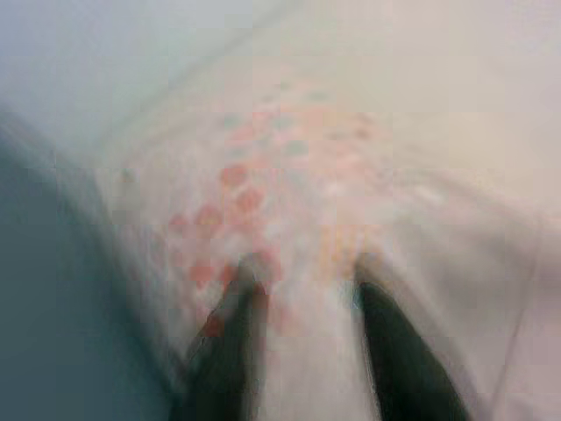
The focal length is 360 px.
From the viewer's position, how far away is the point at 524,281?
9.44 inches

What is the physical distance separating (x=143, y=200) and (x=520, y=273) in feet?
1.247

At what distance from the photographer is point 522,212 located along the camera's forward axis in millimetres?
253

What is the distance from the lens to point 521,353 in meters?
0.215

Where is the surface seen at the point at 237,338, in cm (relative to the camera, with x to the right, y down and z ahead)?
(-0.9, 2.6, 7.3)

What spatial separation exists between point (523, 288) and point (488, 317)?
3.3cm

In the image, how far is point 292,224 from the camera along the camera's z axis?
0.992ft

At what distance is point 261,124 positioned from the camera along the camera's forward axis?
0.396 meters

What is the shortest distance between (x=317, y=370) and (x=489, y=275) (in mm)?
135

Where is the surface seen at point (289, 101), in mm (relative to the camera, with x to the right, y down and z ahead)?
(7, -126, 414)

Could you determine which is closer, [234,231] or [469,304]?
[469,304]

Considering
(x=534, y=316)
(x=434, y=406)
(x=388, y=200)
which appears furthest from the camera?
(x=388, y=200)

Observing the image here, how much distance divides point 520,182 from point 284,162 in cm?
19.5

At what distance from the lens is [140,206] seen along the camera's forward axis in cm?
42.7

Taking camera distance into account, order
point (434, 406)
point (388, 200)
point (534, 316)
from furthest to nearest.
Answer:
point (388, 200)
point (534, 316)
point (434, 406)

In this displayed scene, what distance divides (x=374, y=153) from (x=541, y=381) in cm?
20.4

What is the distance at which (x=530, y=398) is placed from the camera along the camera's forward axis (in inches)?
7.85

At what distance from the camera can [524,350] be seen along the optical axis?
216mm

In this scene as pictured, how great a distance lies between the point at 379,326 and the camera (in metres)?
0.078

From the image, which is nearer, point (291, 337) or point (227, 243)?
point (291, 337)

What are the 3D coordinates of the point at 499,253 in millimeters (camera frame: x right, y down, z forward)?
(152, 30, 251)

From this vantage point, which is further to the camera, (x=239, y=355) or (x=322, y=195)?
(x=322, y=195)

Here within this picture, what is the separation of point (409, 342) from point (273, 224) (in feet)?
0.797
